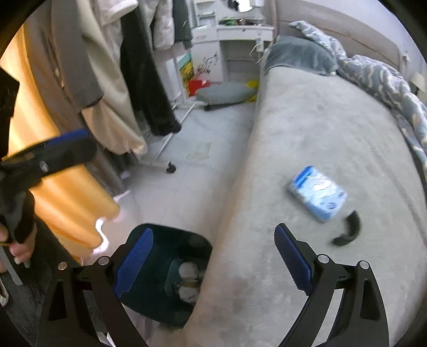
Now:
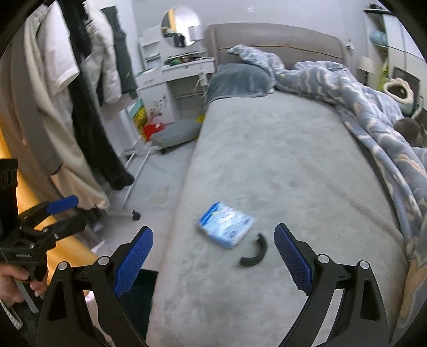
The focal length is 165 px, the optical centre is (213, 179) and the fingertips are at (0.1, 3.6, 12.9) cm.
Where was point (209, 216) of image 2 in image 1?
[304, 180]
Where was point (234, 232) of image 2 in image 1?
[333, 203]
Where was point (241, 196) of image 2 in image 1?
[329, 166]
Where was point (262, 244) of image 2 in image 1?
[354, 223]
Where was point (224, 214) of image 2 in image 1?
[319, 181]
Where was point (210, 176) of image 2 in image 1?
[291, 137]
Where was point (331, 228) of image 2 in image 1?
[396, 223]
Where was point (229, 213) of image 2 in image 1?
[324, 181]
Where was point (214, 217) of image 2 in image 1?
[309, 182]
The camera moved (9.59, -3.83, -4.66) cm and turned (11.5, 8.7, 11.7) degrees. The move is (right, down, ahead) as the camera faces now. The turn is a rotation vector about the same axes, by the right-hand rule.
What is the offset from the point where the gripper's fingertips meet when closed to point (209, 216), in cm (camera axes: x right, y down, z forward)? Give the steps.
Same point in image 1: (304, 180)
Lens distortion: too large to triangulate
Depth by eye ≈ 25.2 cm
Right of the camera ≈ -0.5 cm
Down from the camera ≈ 5.8 cm
From the fingertips = (right, down, depth) − fingertips = (-0.5, 5.8, 25.2) − (0.1, 3.6, 12.9) = (-0.6, 2.2, 12.3) cm
If I closed now, would that point be between the fingertips? no
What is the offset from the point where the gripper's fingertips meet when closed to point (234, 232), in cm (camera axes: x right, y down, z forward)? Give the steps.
Same point in image 1: (333, 203)
Lens distortion: too large to triangulate
Depth by eye ≈ 22.0 cm
Right of the camera ≈ 3.0 cm
Down from the camera ≈ 7.3 cm
From the fingertips = (right, down, depth) − fingertips = (3.0, 7.3, 22.0) − (0.1, 3.6, 12.9) = (2.9, 3.7, 9.1) cm
If I closed now, would that point be between the fingertips? no
